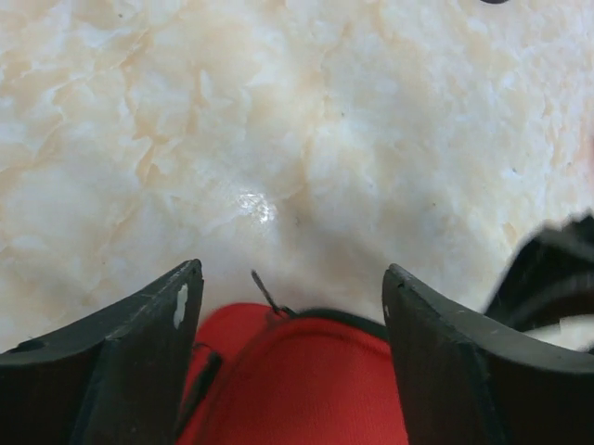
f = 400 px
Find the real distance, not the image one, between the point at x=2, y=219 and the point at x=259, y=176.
140 mm

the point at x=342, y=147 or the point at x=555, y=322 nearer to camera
the point at x=555, y=322

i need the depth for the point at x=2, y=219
194 mm

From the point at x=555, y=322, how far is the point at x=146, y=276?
209 mm

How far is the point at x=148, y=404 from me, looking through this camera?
96 mm

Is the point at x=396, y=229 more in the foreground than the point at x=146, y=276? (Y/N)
N

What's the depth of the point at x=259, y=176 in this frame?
256 mm

